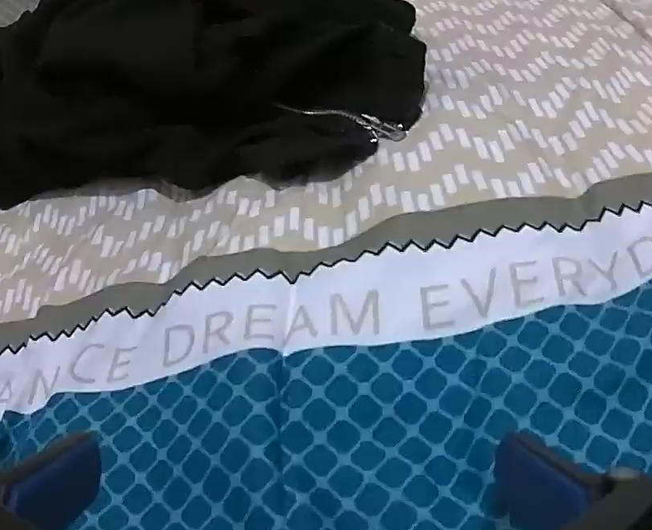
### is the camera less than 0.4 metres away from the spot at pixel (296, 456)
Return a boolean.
true

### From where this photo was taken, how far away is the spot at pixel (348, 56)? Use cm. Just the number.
33.7

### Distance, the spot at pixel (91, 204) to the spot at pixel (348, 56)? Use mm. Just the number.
177

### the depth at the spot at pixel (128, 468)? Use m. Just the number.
0.207

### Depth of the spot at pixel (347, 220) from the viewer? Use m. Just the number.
0.276

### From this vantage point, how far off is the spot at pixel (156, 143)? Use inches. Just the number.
13.1

